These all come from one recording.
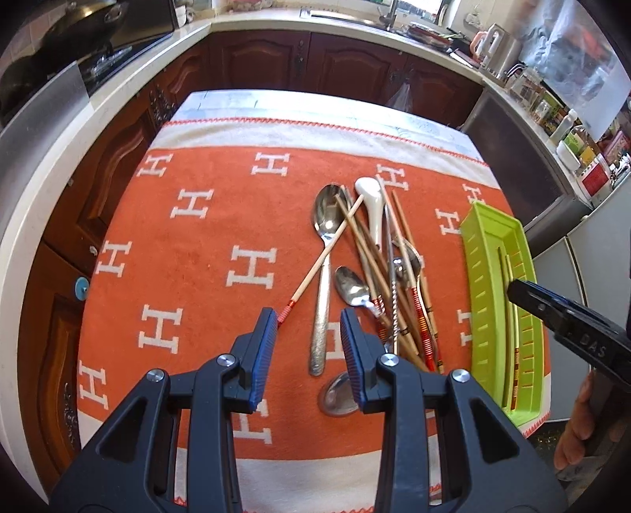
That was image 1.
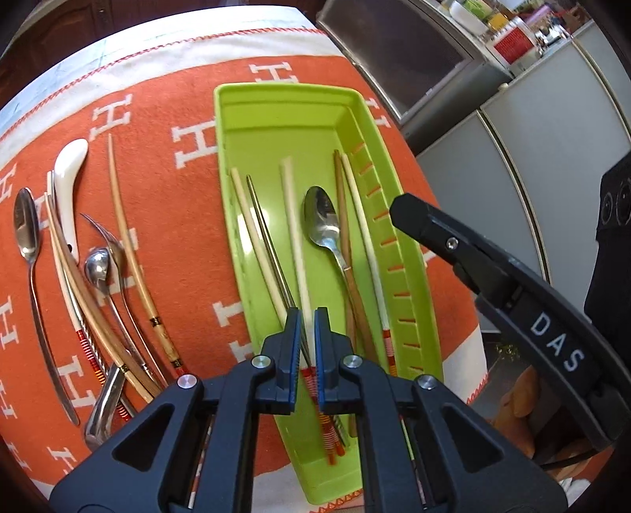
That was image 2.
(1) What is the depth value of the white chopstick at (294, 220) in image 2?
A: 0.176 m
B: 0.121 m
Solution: A: 0.176 m
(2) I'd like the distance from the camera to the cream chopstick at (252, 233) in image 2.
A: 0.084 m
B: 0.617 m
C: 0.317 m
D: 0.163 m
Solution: D: 0.163 m
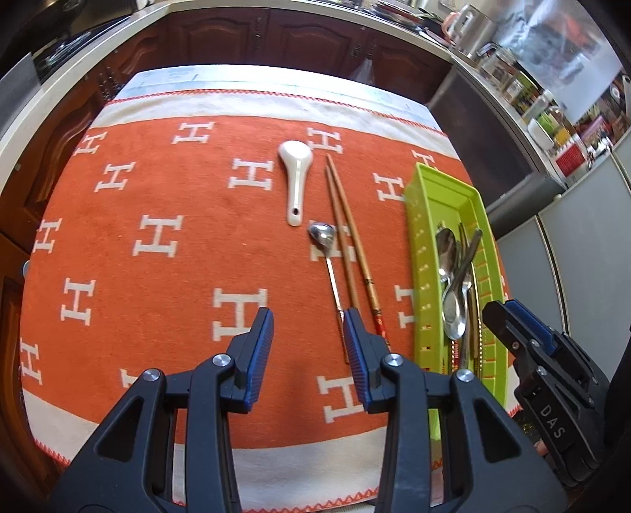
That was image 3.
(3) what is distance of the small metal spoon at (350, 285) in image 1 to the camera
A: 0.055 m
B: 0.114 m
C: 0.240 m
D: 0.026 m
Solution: C: 0.240 m
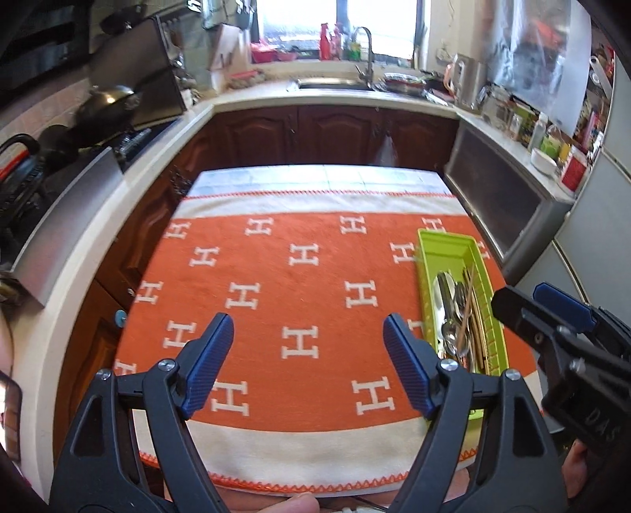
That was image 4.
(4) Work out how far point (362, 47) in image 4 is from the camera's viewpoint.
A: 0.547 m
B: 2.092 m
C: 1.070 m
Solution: C: 1.070 m
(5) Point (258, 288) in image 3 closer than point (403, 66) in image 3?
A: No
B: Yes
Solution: B: Yes
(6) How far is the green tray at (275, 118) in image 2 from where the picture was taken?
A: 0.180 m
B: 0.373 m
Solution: A: 0.180 m
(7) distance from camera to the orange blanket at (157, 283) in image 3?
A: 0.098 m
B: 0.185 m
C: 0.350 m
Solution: B: 0.185 m
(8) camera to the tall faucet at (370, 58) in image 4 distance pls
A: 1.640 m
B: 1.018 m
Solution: B: 1.018 m
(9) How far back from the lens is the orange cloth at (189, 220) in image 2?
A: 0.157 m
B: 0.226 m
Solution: A: 0.157 m
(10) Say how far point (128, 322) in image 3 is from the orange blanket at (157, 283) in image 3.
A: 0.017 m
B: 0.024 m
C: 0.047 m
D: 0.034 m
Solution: C: 0.047 m
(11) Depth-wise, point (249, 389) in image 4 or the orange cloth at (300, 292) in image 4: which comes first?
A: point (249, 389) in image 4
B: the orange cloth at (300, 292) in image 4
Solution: A: point (249, 389) in image 4
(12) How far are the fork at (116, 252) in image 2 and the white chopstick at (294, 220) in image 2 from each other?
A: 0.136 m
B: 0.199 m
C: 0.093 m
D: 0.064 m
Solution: A: 0.136 m
